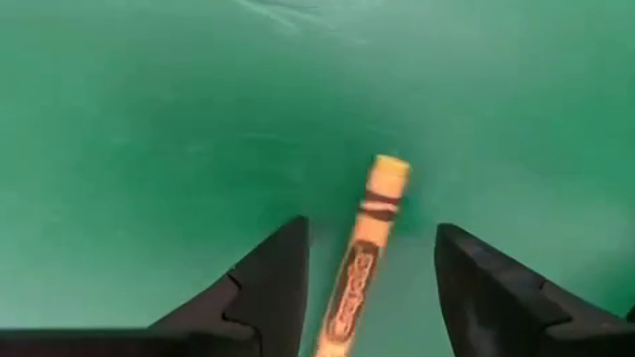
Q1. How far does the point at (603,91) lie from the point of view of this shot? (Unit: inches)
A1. 3.8in

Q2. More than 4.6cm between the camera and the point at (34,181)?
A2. yes

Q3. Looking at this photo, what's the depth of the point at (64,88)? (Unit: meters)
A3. 0.082m

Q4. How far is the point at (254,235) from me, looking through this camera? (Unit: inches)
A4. 3.7in

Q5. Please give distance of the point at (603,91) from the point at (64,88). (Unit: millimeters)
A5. 112mm

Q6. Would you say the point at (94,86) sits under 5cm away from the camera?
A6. no

